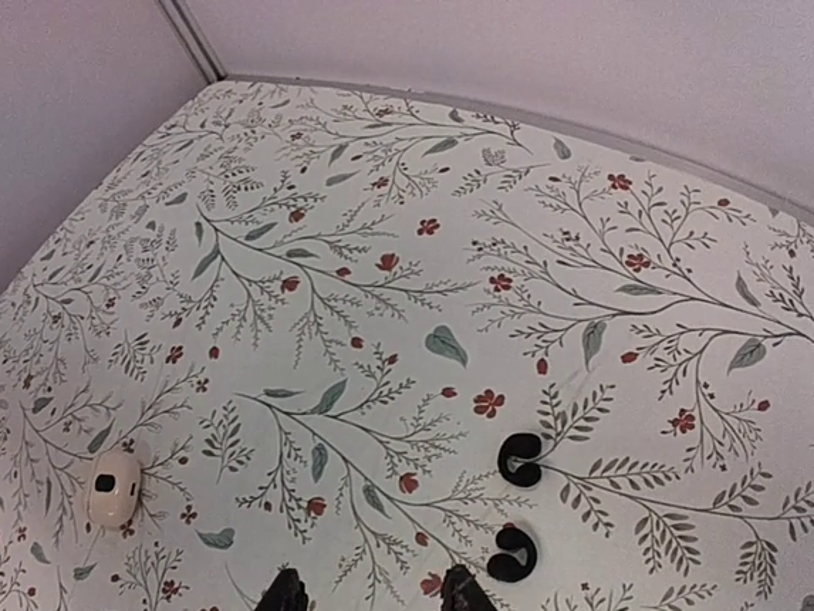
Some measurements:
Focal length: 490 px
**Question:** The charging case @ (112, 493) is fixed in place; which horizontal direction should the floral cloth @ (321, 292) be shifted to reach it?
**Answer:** left

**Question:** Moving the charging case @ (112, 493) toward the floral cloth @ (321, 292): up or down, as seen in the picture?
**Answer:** up

